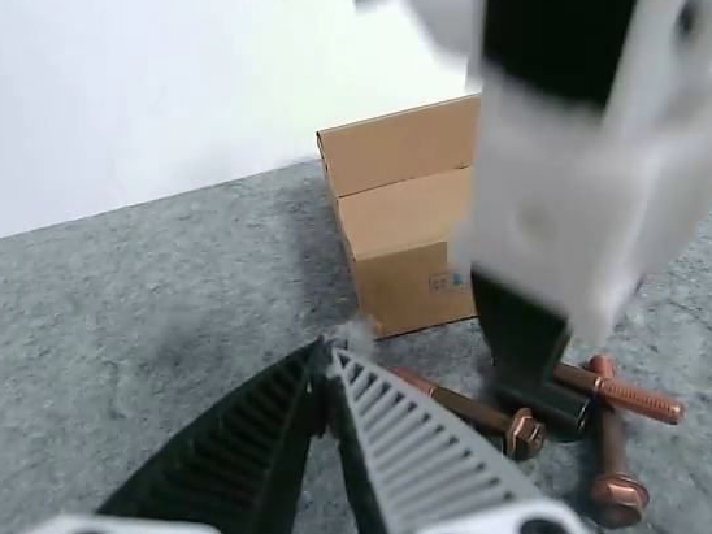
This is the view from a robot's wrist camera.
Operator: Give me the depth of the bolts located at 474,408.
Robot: About 24.0 cm from the camera.
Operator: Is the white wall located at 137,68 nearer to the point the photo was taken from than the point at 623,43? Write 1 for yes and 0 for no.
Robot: 0
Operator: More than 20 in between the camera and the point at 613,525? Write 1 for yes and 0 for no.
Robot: 0
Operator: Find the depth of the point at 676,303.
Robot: About 27.7 cm.
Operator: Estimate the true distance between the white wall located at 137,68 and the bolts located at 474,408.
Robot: I get 32.7 cm.
